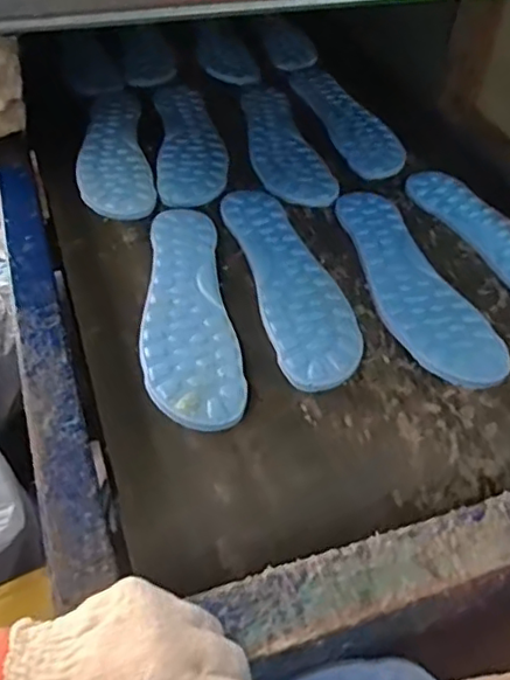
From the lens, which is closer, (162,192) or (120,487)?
(120,487)

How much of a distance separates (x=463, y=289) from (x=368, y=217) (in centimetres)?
11.8

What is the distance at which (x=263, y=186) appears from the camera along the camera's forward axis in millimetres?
714

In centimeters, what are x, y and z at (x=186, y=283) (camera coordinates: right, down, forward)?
(-6.3, -5.2, 59.5)

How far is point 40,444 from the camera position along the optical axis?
491 millimetres

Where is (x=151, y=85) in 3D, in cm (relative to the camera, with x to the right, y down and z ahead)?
(-14.1, -34.6, 85.5)

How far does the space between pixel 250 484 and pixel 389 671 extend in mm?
144

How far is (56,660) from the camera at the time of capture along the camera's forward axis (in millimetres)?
360

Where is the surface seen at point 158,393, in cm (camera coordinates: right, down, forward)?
(-7.7, 4.0, 52.5)

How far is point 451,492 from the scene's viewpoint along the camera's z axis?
526 mm

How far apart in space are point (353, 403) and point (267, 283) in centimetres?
13.3

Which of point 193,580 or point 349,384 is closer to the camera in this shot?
point 193,580

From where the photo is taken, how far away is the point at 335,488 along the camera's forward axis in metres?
0.501

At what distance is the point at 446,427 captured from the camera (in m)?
0.541

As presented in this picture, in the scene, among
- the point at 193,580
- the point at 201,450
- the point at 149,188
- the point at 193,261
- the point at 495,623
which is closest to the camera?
the point at 193,580

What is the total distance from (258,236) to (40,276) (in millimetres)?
215

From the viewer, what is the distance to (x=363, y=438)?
1.733ft

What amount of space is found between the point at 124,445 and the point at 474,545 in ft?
0.811

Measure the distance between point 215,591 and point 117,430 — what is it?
0.139 m

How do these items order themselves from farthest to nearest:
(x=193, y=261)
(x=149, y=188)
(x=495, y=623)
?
(x=149, y=188), (x=193, y=261), (x=495, y=623)

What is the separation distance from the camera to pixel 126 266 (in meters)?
0.621

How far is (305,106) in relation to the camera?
896 mm

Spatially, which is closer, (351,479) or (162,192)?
(351,479)
